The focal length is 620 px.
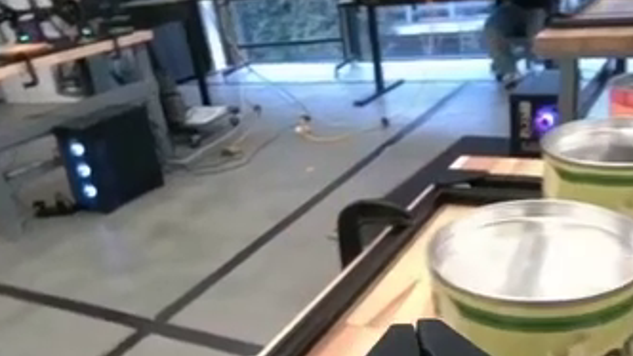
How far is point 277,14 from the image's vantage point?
5521 mm

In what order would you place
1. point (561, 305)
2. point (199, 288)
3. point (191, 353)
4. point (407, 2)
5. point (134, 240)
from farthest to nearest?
point (407, 2)
point (134, 240)
point (199, 288)
point (191, 353)
point (561, 305)

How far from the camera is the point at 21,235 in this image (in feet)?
10.803

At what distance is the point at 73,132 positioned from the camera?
128.66 inches

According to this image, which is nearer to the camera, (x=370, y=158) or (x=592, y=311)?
(x=592, y=311)

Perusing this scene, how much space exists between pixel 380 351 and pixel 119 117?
351.8cm

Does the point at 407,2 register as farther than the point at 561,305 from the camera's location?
Yes

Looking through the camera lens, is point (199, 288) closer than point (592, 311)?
No

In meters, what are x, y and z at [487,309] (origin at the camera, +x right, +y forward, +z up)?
(0.049, 0.170, -0.037)

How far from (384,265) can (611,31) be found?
150.1 cm

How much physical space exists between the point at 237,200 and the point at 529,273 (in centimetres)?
315.6

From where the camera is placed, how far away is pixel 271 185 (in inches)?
135.39

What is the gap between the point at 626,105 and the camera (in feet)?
1.279

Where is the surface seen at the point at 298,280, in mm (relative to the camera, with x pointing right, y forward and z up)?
(-68, 2407, -406)

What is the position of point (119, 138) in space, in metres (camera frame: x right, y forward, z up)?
(-1.056, 3.430, 0.207)

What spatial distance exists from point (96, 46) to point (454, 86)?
2677mm

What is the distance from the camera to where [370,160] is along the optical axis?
3579 mm

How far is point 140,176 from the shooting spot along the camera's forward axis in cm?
355.5

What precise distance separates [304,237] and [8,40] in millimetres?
2272

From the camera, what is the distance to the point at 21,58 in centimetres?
330.9

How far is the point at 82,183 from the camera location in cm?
337.9

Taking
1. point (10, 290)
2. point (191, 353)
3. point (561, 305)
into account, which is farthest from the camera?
point (10, 290)

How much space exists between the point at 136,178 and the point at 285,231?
1.119 meters
